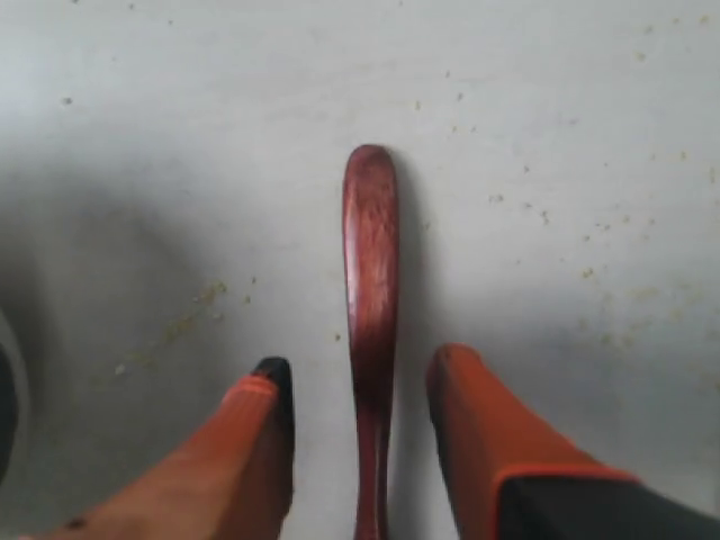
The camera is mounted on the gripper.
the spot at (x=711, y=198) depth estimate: 142 mm
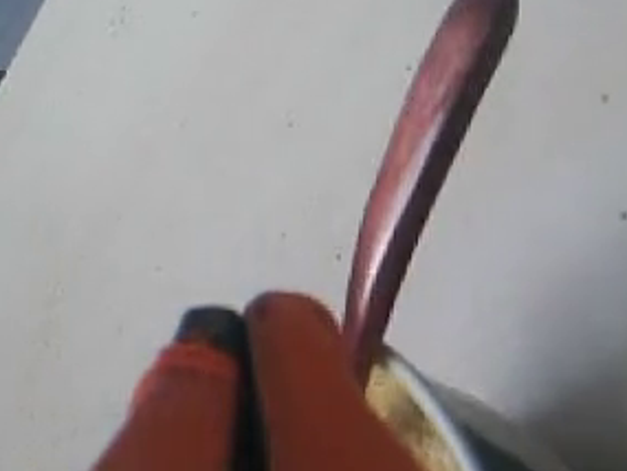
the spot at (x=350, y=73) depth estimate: 323 mm
